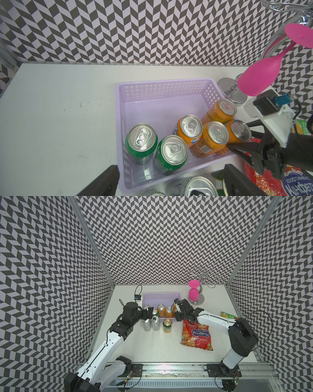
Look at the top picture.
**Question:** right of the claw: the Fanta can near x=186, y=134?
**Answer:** Yes

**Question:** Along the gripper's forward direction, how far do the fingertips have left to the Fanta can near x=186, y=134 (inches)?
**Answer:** Around 4.9 in

